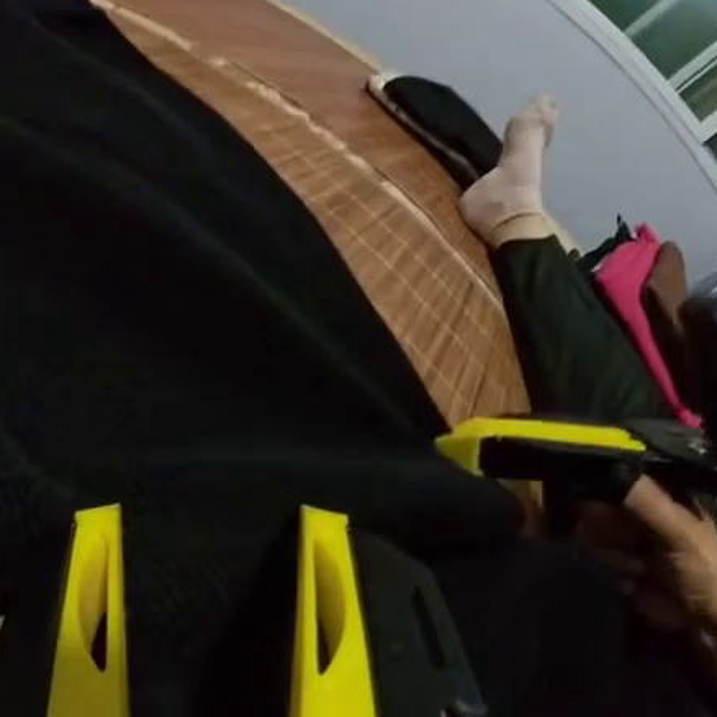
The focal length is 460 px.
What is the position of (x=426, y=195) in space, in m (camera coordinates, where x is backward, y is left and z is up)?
(-0.754, -0.116, 0.259)

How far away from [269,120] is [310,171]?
10.5 centimetres

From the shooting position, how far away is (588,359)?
0.589 metres

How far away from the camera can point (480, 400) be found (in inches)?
19.32

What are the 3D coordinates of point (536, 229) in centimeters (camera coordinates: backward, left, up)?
(-76.2, -29.2, 21.8)

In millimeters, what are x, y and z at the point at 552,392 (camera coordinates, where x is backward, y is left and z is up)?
(-571, -239, -27)

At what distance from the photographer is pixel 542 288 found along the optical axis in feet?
2.211

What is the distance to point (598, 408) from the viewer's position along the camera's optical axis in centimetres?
54.4

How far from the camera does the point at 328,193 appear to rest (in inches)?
20.84

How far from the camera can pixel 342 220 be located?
510 millimetres

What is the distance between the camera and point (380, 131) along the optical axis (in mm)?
836

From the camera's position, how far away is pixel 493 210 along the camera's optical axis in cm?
80.5

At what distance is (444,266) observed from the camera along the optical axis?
24.39 inches
